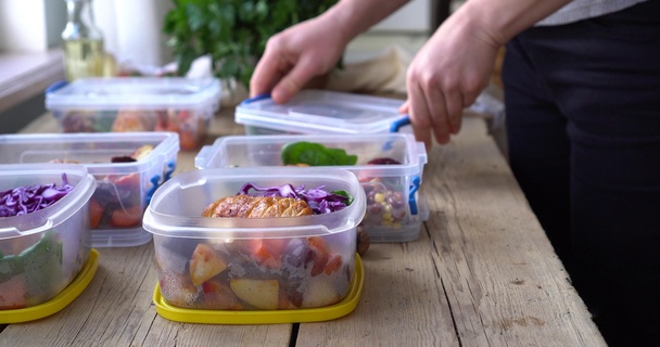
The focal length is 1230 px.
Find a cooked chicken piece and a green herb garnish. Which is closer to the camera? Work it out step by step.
Cooked chicken piece: at (257, 207), depth ≈ 94.7 cm
Green herb garnish: at (315, 155), depth ≈ 115.0 cm
Compare the depths: 94.7 < 115.0
Answer: cooked chicken piece
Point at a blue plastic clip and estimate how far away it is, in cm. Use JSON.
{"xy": [413, 194], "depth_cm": 109.1}
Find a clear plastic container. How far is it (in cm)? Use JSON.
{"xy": [376, 179], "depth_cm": 108.9}
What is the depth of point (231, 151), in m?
1.19
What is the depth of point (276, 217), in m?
0.92
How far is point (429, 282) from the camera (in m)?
1.00
